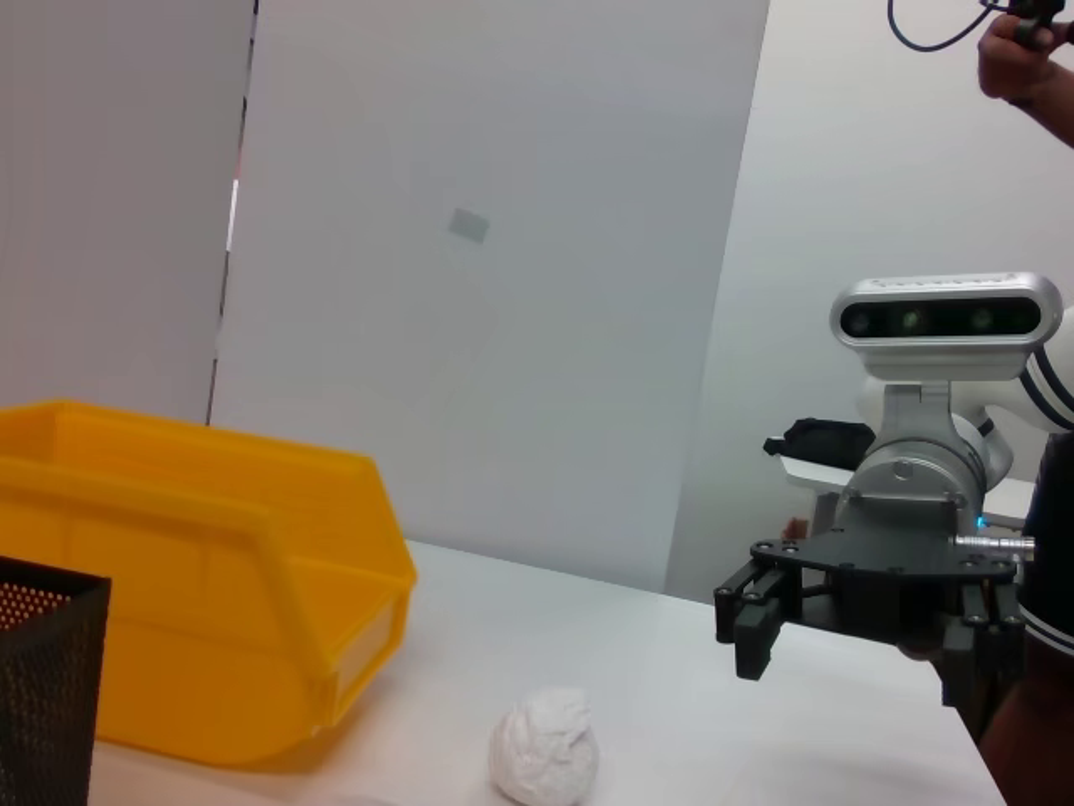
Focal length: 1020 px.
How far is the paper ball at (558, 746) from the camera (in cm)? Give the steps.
Actual size ~ 5.2 cm
Edges: (490, 746), (598, 746)
Size in the image = 598 - 490 = 108 px
Distance from the camera = focal length * actual size / size in the image = 1020 * 5.2 / 108 = 49.1 cm
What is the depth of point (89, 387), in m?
0.71
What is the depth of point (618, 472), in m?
0.84
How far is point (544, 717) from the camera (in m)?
0.49
